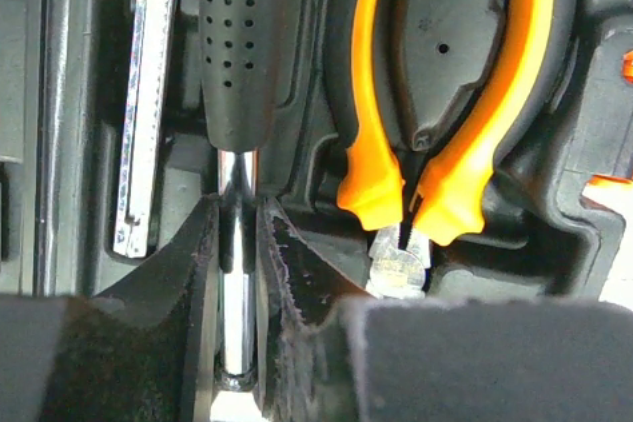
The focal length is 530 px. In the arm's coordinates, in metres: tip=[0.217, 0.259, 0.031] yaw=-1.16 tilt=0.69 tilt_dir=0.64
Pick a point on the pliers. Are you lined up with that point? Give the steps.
Pliers: at (445, 210)
Where the gripper would land if it went straight down: (239, 207)
Gap right in the image ≈ 0.056 m
Gap up in the image ≈ 0.003 m
Image right, in the arm's axes = (cos(yaw), sin(yaw)) = (cos(-1.16), sin(-1.16)) = (0.399, -0.917)
Image up, in the arm's axes = (-sin(yaw), cos(yaw)) = (0.917, 0.399)
Move = gap right · image right + gap up · image up = 0.056 · (0.399, -0.917) + 0.003 · (0.917, 0.399) = (0.025, -0.050) m
New position = tip + move = (0.217, 0.259) + (0.025, -0.050) = (0.242, 0.209) m
Distance to move = √(0.025² + (-0.050)²) = 0.056 m
Lined up (within 0.02 m)? 0.056 ≥ 0.02, so no
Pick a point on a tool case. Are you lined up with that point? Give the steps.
Tool case: at (63, 10)
Where the gripper would land if it went straight down: (239, 207)
Gap right in the image ≈ -0.047 m
Gap up in the image ≈ 0.055 m
Image right, in the arm's axes = (cos(yaw), sin(yaw)) = (cos(-1.16), sin(-1.16)) = (0.399, -0.917)
Image up, in the arm's axes = (-sin(yaw), cos(yaw)) = (0.917, 0.399)
Move = gap right · image right + gap up · image up = -0.047 · (0.399, -0.917) + 0.055 · (0.917, 0.399) = (0.032, 0.065) m
New position = tip + move = (0.217, 0.259) + (0.032, 0.065) = (0.249, 0.324) m
Distance to move = √(0.032² + 0.065²) = 0.072 m
Lined up (within 0.02 m)? 0.072 ≥ 0.02, so no
